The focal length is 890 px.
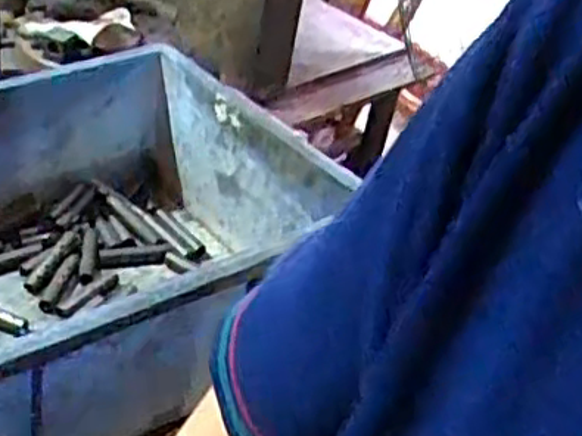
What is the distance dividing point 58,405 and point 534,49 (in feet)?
1.691

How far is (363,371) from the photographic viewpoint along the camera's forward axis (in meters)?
0.276

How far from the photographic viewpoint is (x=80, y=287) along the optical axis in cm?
86.9

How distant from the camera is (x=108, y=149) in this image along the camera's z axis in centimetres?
97.0

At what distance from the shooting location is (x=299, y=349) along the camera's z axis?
0.311 m

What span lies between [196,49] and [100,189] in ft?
1.157

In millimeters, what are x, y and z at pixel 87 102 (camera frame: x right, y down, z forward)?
(-223, -127, 953)

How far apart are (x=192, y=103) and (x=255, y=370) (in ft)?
2.125

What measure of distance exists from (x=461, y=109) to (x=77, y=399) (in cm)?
49.7

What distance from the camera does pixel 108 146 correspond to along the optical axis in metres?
0.969

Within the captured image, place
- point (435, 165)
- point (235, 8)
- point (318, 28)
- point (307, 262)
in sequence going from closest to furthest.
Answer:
point (435, 165) → point (307, 262) → point (235, 8) → point (318, 28)

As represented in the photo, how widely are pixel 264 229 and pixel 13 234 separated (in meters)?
0.266

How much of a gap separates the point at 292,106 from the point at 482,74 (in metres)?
1.094

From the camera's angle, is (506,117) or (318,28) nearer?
(506,117)

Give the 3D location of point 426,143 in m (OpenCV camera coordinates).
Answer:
(0.038, -0.022, 0.263)

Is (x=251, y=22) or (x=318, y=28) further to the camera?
(x=318, y=28)

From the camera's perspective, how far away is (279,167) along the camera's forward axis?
0.876 m

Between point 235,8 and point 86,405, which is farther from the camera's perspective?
point 235,8

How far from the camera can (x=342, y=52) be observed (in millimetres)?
1481

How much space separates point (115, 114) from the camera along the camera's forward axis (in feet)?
3.166

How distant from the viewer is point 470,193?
242 mm

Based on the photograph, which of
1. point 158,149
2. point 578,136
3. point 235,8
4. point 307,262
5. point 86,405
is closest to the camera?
point 578,136

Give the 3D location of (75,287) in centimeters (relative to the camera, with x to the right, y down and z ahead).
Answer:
(-21.4, 7.0, 86.6)
